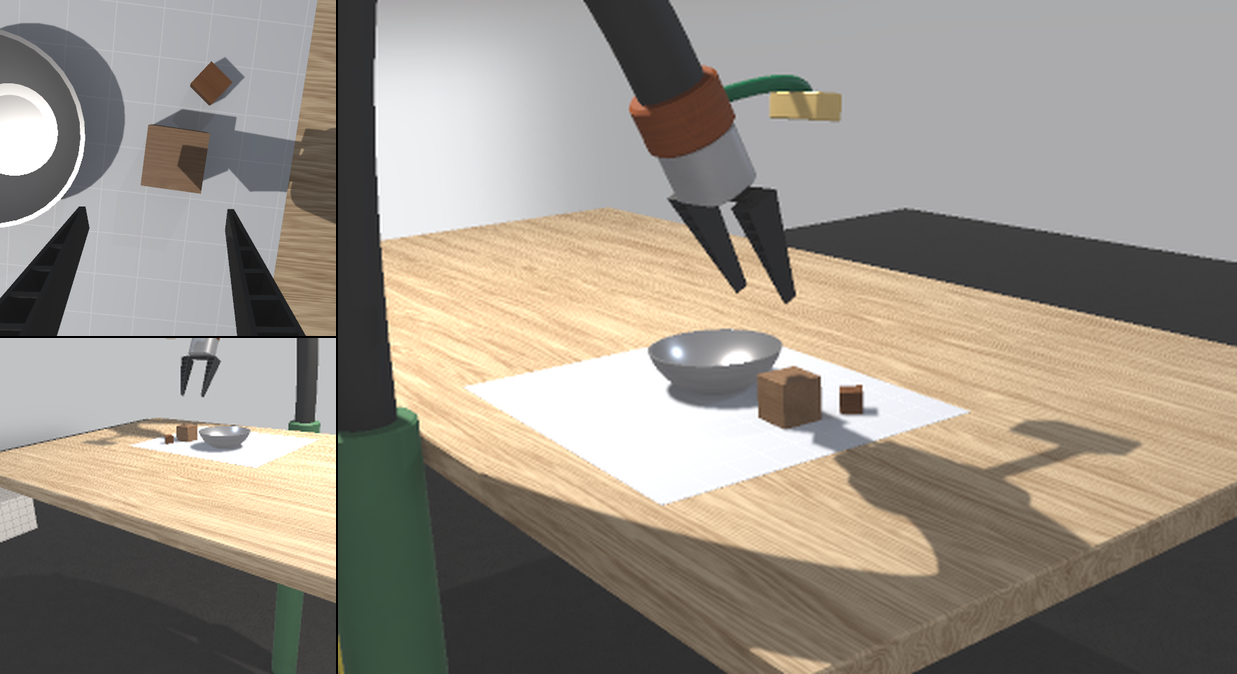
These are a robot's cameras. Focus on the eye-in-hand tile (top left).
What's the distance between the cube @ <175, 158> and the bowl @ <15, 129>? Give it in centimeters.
12.8 cm
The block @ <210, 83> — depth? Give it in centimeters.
23.1 cm
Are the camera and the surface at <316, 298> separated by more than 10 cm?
yes
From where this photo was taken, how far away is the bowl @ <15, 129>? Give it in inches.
10.1 in
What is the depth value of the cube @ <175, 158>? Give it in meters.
0.219 m
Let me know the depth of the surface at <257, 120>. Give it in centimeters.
25.4 cm
